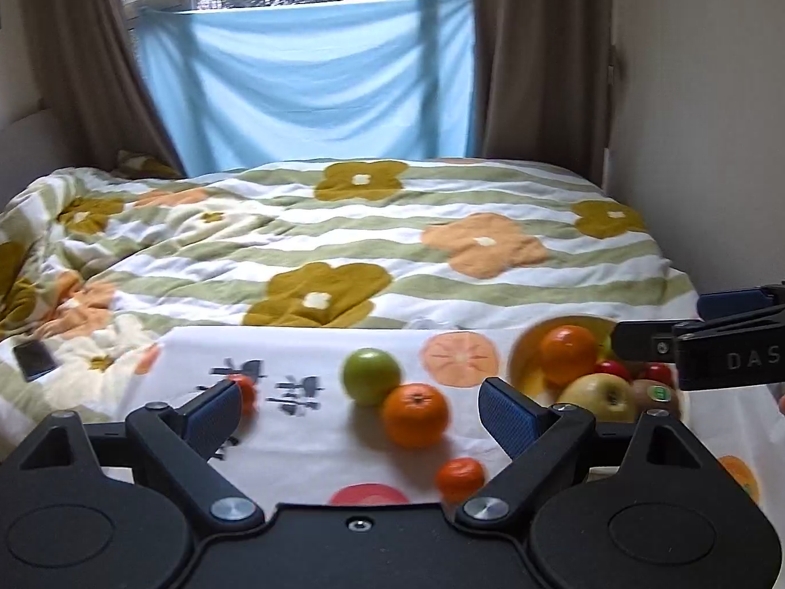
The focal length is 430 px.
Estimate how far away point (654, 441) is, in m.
0.078
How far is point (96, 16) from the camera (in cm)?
115.1
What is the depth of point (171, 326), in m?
0.808
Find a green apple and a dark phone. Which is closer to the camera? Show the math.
Green apple: at (370, 376), depth ≈ 37.3 cm
Dark phone: at (35, 358), depth ≈ 72.0 cm
Comparison: 37.3 < 72.0
Answer: green apple
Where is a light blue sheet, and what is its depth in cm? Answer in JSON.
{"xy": [309, 73], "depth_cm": 148.5}
